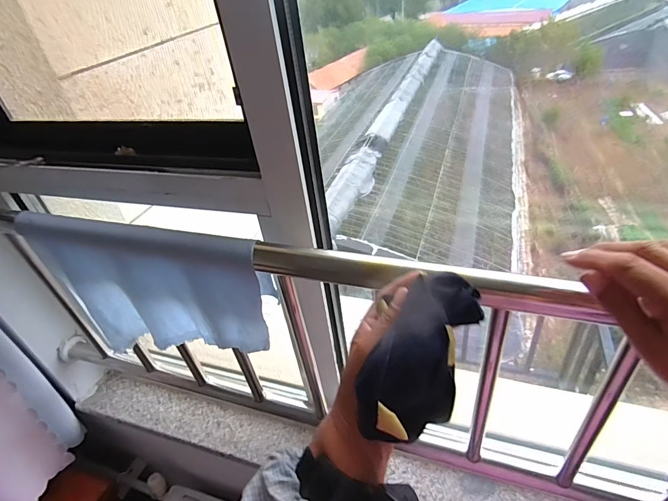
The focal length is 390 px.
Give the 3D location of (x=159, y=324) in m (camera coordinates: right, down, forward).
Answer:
(-0.273, 0.116, 0.612)

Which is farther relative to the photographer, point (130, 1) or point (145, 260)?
point (145, 260)

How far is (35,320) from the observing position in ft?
2.60

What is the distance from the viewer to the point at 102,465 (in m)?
0.99

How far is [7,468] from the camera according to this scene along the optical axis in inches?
27.51

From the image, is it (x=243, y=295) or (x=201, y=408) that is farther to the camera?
(x=201, y=408)

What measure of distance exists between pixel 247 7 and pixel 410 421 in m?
0.38

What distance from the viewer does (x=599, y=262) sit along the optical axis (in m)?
0.29

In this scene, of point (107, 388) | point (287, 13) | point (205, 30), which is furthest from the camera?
point (107, 388)

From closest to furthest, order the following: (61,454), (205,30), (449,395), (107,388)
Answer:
(449,395), (205,30), (61,454), (107,388)

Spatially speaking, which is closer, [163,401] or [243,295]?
[243,295]

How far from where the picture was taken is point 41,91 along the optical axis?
22.46 inches

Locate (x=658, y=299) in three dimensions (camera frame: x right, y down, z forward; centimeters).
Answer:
(21.8, 3.3, 26.2)

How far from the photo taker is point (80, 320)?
0.75m

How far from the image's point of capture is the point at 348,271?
44.2cm

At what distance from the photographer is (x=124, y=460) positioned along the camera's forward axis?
102.2 cm

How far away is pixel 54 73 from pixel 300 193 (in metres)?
0.40

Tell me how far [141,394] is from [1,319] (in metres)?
0.31

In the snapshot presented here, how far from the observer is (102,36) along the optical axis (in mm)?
486

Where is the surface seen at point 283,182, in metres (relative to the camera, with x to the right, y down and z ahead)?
(-0.058, -0.078, 0.450)

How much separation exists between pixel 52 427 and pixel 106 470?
0.919ft

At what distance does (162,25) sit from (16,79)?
11.55 inches

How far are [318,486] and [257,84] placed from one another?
364 mm
